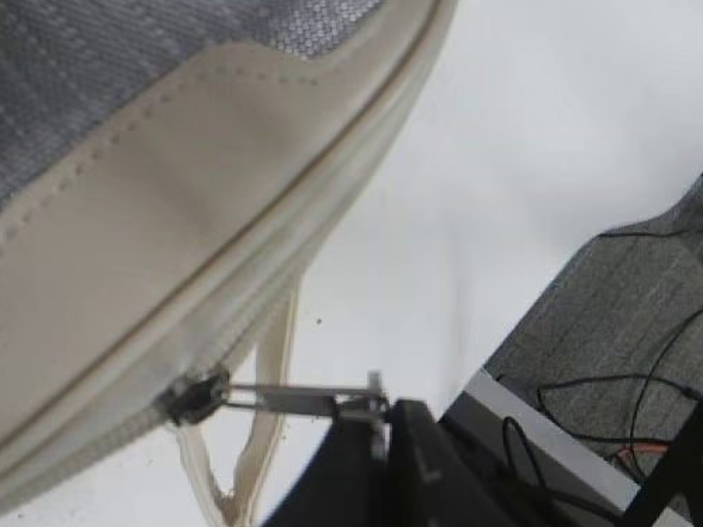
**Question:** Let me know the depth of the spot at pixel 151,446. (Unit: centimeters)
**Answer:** Along the camera's viewing axis, the spot at pixel 151,446 is 25.2 centimeters out.

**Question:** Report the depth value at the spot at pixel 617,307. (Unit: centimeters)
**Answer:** From the viewpoint of this photo, the spot at pixel 617,307 is 92.4 centimeters away.

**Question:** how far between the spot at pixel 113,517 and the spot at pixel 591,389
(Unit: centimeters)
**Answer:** Between the spot at pixel 113,517 and the spot at pixel 591,389, the distance is 78.1 centimeters.

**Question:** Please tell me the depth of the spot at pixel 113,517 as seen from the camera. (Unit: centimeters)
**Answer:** Along the camera's viewing axis, the spot at pixel 113,517 is 24.7 centimeters out.

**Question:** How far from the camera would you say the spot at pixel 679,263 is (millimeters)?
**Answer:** Looking through the camera, the spot at pixel 679,263 is about 953 millimeters away.

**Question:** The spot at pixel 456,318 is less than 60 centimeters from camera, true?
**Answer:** yep

